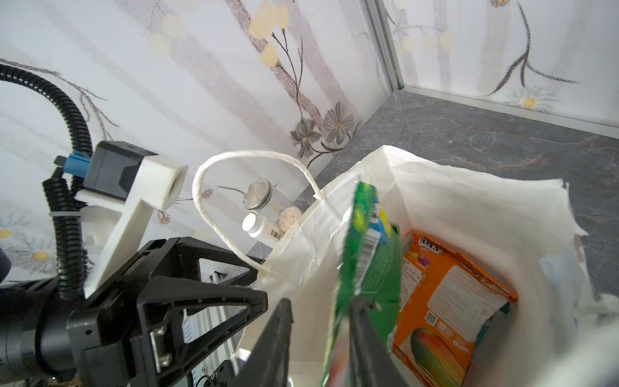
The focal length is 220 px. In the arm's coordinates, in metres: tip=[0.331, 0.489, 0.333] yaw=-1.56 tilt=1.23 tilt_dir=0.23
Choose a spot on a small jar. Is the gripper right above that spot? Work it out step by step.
Small jar: at (265, 200)
Going straight down, the gripper lands at: (422, 356)
Gap right in the image ≈ -0.212 m
Gap up in the image ≈ 0.239 m
Image right, in the arm's axes = (cos(yaw), sin(yaw)) = (cos(-1.56), sin(-1.56)) = (0.011, -1.000)
Image up, in the arm's axes = (-sin(yaw), cos(yaw)) = (1.000, 0.011)
Move = gap right * image right + gap up * image up = -0.212 * (0.011, -1.000) + 0.239 * (1.000, 0.011) = (0.237, 0.215) m
Target = tip + move = (0.331, 0.489) + (0.237, 0.215) = (0.568, 0.704) m
Distance to move = sqrt(0.237^2 + 0.215^2) = 0.320 m
Lined up (within 0.02 m)? 0.320 >= 0.02, so no
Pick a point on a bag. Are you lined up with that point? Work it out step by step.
Bag: at (488, 206)
Going straight down, the gripper lands at: (422, 356)
Gap right in the image ≈ 0.097 m
Gap up in the image ≈ 0.073 m
Image right, in the arm's axes = (cos(yaw), sin(yaw)) = (cos(-1.56), sin(-1.56)) = (0.011, -1.000)
Image up, in the arm's axes = (-sin(yaw), cos(yaw)) = (1.000, 0.011)
Move = gap right * image right + gap up * image up = 0.097 * (0.011, -1.000) + 0.073 * (1.000, 0.011) = (0.074, -0.096) m
Target = tip + move = (0.331, 0.489) + (0.074, -0.096) = (0.405, 0.393) m
Distance to move = sqrt(0.074^2 + (-0.096)^2) = 0.121 m
Lined up (within 0.02 m)? 0.121 >= 0.02, so no
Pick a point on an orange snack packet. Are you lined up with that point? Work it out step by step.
Orange snack packet: at (450, 294)
Going straight down, the gripper lands at: (422, 356)
Gap right in the image ≈ 0.051 m
Gap up in the image ≈ 0.051 m
Image right, in the arm's axes = (cos(yaw), sin(yaw)) = (cos(-1.56), sin(-1.56)) = (0.011, -1.000)
Image up, in the arm's axes = (-sin(yaw), cos(yaw)) = (1.000, 0.011)
Move = gap right * image right + gap up * image up = 0.051 * (0.011, -1.000) + 0.051 * (1.000, 0.011) = (0.052, -0.050) m
Target = tip + move = (0.331, 0.489) + (0.052, -0.050) = (0.383, 0.439) m
Distance to move = sqrt(0.052^2 + (-0.050)^2) = 0.072 m
Lined up (within 0.02 m)? 0.072 >= 0.02, so no
